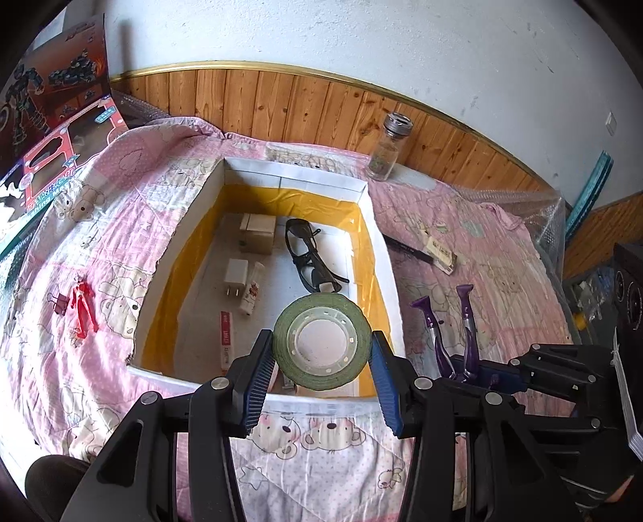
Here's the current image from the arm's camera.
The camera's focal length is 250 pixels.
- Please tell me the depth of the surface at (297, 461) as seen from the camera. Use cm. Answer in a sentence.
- The camera is separated from the surface at (297, 461) by 21.4 cm.
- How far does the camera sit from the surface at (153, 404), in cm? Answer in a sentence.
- Relative to the camera, the surface at (153, 404) sits at a depth of 6.1 cm.
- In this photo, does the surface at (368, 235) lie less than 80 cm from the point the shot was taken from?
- Yes
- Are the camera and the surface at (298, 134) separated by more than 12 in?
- Yes
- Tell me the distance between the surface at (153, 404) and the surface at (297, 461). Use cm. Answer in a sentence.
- The estimated distance from the surface at (297, 461) to the surface at (153, 404) is 22.7 cm.
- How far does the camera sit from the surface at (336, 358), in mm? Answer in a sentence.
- Along the camera's viewing axis, the surface at (336, 358) is 111 mm out.
